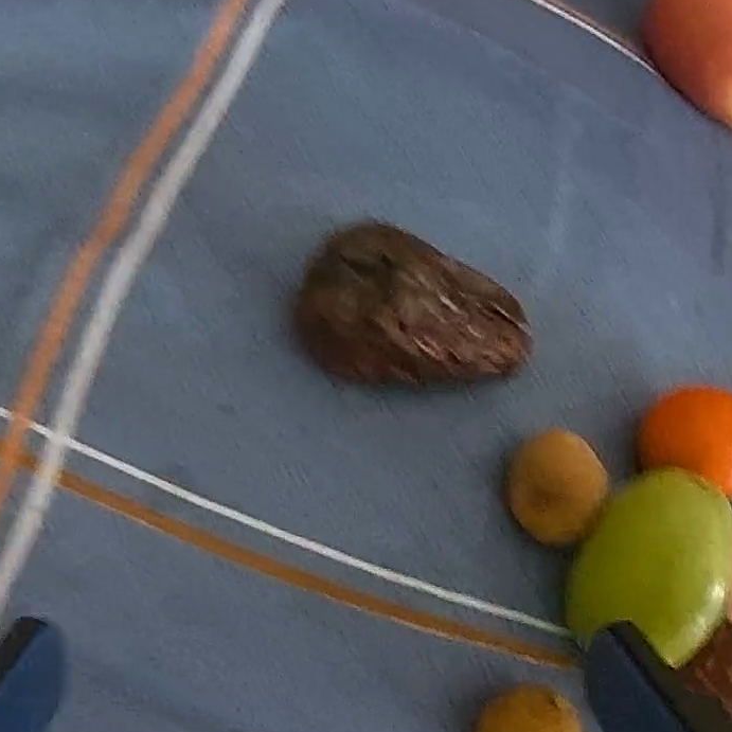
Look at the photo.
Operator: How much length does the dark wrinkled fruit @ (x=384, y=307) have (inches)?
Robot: 2.0 inches
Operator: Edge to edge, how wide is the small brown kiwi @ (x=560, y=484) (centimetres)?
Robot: 2.4 centimetres
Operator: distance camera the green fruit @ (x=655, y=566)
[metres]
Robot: 0.124 metres
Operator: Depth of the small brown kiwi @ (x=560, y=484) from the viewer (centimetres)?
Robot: 14.2 centimetres
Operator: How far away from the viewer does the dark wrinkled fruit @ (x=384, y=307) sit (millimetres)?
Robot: 129 millimetres
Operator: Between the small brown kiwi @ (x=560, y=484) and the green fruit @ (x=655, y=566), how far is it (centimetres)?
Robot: 2.9 centimetres
